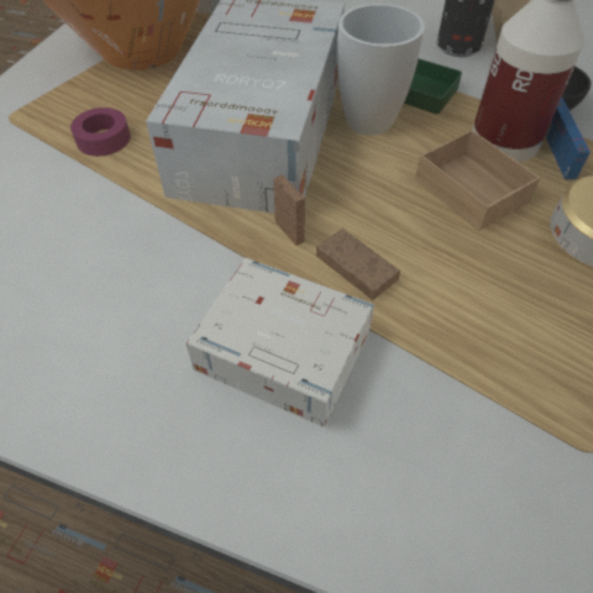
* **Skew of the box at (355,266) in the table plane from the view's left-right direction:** 47 degrees
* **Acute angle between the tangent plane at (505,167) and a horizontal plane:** 90 degrees
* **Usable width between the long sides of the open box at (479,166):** 6 cm
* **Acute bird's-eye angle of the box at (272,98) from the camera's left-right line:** 78 degrees
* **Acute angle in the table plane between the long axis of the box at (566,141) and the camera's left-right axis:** 89 degrees
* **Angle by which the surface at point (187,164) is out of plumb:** 0 degrees
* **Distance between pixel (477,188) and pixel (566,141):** 9 cm
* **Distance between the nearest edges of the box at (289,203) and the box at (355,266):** 2 cm
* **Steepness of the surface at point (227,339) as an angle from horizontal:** 0 degrees
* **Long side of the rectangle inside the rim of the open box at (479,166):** 8 cm
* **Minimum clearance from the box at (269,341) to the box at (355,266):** 3 cm
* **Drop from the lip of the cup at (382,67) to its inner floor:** 9 cm
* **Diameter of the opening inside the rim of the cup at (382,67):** 7 cm
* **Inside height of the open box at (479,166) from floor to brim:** 3 cm
